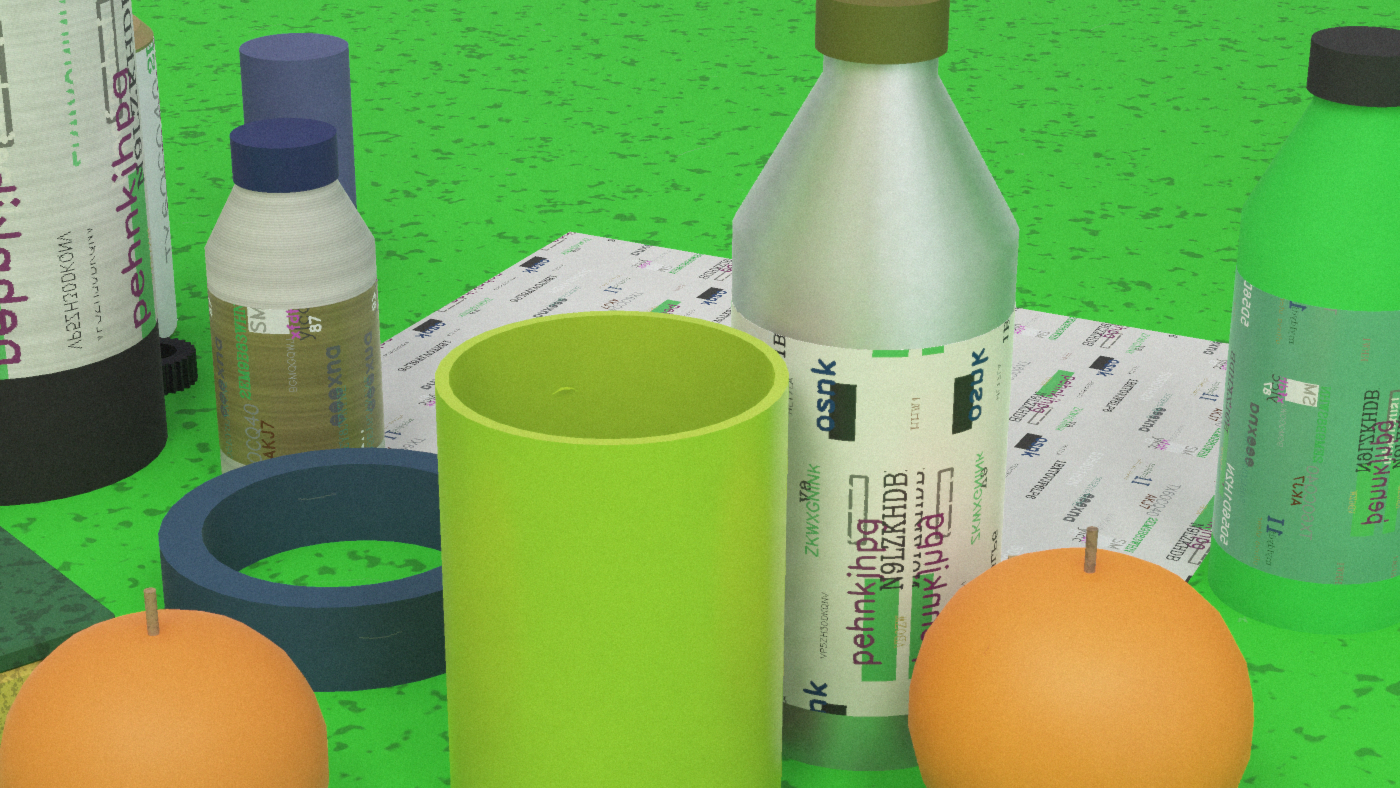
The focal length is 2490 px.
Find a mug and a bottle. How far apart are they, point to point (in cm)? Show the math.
Mug: pixel (613, 553), depth ≈ 51.4 cm
Bottle: pixel (879, 369), depth ≈ 55.7 cm
Difference in the image plane ≈ 7.0 cm
Depth difference = 55.7 − 51.4 = 4.3 cm
Straight-line distance = √(difference in the image plane² + depth difference²) = √(7.0² + 4.3²) = 8.2 cm
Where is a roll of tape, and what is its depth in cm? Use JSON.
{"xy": [310, 514], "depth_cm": 70.5}
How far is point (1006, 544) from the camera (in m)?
0.711
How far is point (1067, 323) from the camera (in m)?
0.873
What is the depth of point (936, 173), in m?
0.554
